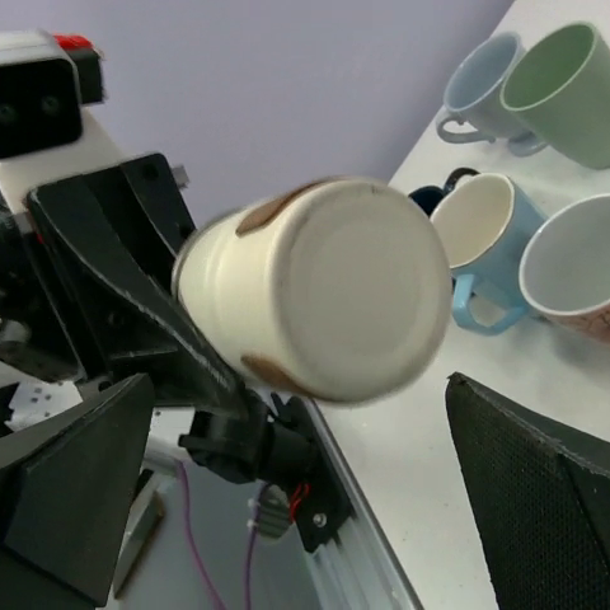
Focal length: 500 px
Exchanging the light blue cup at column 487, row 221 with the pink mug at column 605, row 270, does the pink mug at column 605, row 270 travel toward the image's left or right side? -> Left.
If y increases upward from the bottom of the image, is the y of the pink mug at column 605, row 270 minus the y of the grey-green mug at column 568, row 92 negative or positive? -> Negative.
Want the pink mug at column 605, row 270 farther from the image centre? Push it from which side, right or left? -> Left.
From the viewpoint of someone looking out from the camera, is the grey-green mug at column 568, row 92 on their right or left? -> Right.
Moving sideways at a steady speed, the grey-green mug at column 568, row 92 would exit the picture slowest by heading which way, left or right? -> Left.
